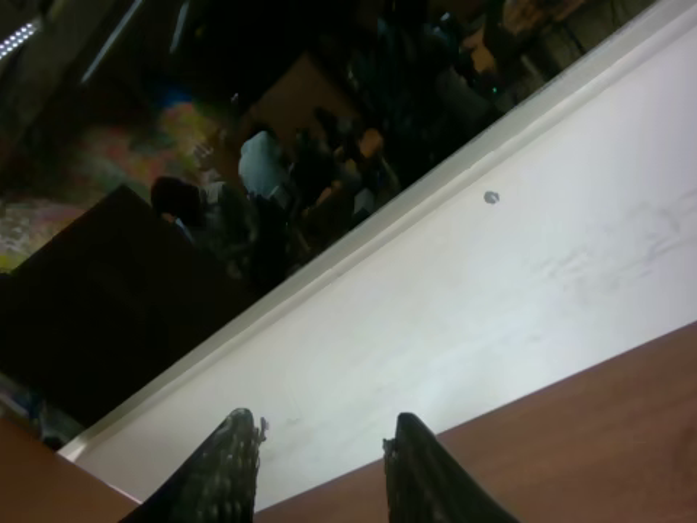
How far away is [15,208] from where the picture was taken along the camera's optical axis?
8.403ft

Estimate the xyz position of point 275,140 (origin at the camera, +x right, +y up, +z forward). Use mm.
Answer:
(-473, 779, 3011)

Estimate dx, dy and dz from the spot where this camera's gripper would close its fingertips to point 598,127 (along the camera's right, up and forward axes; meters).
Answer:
(0.290, 0.188, 0.453)

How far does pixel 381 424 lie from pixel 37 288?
928mm

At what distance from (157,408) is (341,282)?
0.487 metres

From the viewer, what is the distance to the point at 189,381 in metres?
0.850

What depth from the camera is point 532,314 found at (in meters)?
0.695

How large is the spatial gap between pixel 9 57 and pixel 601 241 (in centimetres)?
324.4

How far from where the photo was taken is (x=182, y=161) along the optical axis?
3.366 m

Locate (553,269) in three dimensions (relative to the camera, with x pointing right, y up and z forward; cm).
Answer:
(27.8, -1.1, 65.1)

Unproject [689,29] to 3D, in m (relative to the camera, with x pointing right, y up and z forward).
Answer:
(0.347, 0.236, 0.492)

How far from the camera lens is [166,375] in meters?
0.886

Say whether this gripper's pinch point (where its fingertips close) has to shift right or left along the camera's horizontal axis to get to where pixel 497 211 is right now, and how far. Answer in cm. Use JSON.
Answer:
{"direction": "right", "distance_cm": 19.6}

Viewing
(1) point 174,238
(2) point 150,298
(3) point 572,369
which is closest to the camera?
(3) point 572,369

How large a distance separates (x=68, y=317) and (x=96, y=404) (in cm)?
24.1

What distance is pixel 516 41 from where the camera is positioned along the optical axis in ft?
6.150

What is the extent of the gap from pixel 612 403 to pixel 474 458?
0.728 ft

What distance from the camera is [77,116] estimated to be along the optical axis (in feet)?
10.067

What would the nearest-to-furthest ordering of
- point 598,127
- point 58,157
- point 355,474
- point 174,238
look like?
point 598,127, point 355,474, point 174,238, point 58,157

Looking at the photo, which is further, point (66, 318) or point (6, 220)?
point (6, 220)

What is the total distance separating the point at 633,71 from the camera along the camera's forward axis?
516 mm

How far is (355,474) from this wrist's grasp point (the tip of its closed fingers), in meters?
0.908

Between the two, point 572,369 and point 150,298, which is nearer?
point 572,369

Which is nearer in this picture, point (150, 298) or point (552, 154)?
point (552, 154)

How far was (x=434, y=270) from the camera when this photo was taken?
67.3cm

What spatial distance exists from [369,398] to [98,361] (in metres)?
0.759

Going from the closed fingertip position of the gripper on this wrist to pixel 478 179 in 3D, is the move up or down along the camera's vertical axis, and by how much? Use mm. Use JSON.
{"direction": "up", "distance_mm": 137}
